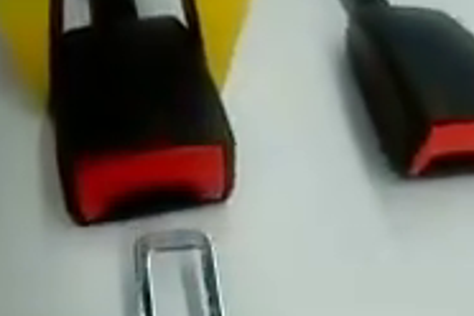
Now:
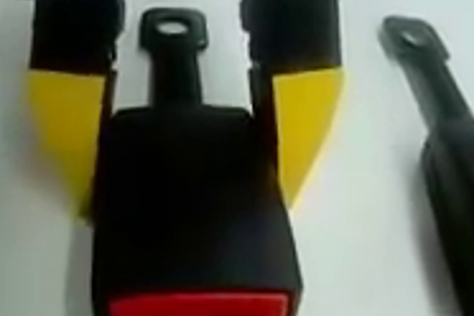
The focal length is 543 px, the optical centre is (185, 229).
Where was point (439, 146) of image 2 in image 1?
[356, 28]
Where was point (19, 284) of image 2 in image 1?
out of view
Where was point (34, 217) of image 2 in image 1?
[3, 121]
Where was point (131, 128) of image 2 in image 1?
[78, 30]
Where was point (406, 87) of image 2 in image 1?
out of view
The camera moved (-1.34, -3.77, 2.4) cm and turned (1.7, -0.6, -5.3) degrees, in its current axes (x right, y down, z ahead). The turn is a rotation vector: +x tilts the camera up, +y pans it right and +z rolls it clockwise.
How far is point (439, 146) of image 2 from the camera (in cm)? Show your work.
In image 1: (356, 28)
Lens distortion: too large to triangulate
Depth by eye ≈ 17.3 cm
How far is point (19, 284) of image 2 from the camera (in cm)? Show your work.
In image 1: out of view, so can't triangulate
Depth by eye ≈ 15.5 cm
